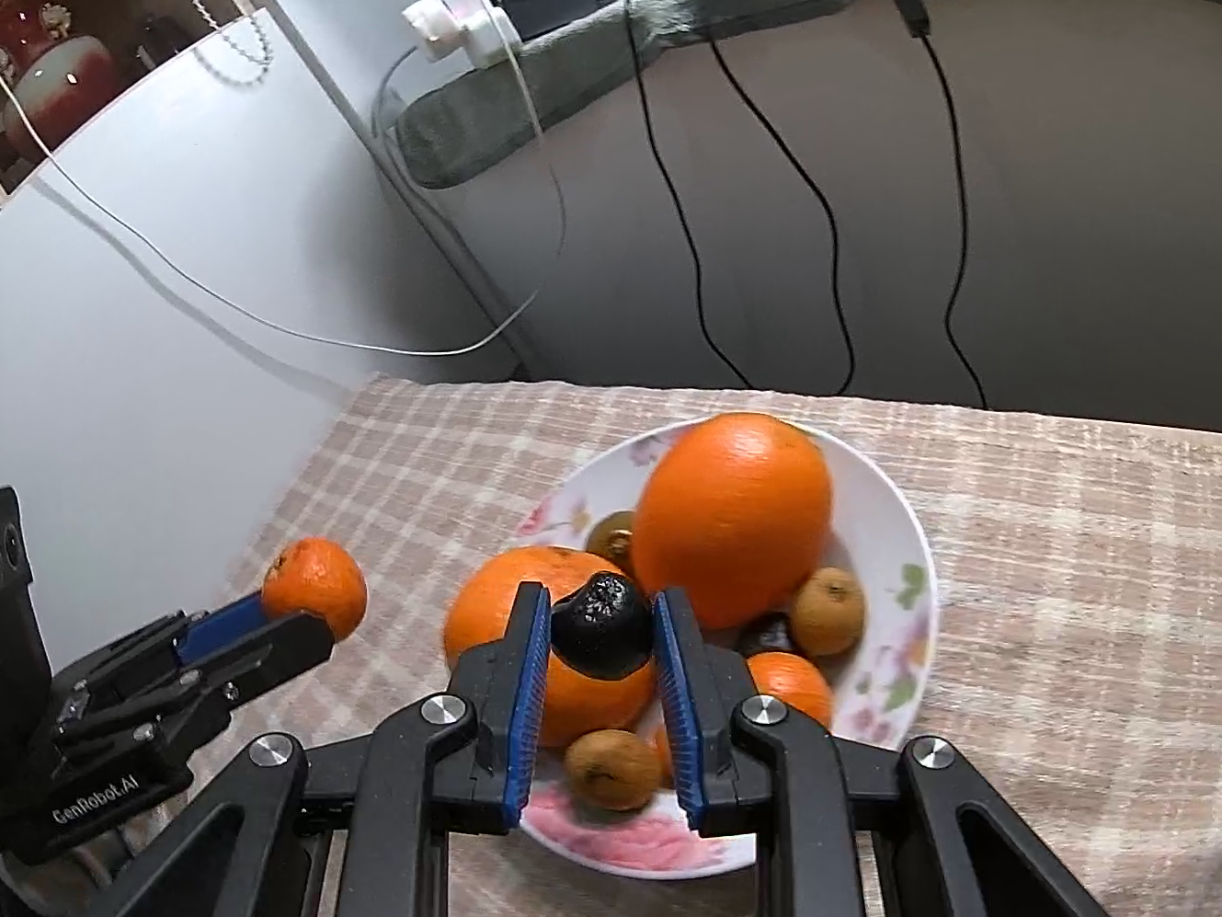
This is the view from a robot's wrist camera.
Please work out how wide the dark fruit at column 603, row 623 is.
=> ~0.023 m
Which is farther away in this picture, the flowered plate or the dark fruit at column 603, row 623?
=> The flowered plate
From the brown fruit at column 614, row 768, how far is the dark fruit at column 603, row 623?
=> ~0.065 m
